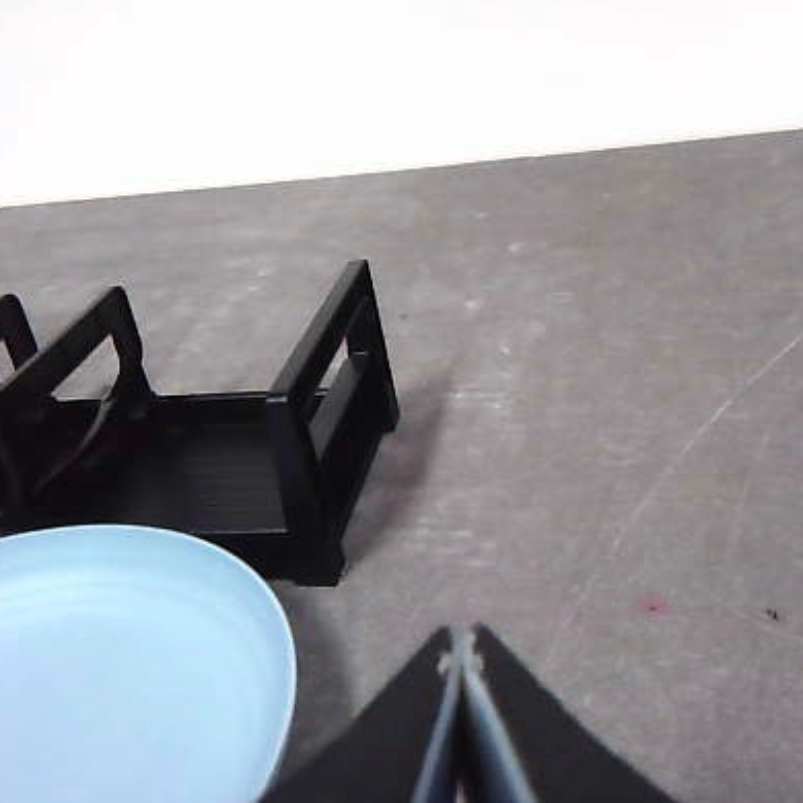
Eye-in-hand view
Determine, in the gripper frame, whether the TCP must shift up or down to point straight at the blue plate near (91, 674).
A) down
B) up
A
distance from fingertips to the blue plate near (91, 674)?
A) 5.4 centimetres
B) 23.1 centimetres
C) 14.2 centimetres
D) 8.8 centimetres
B
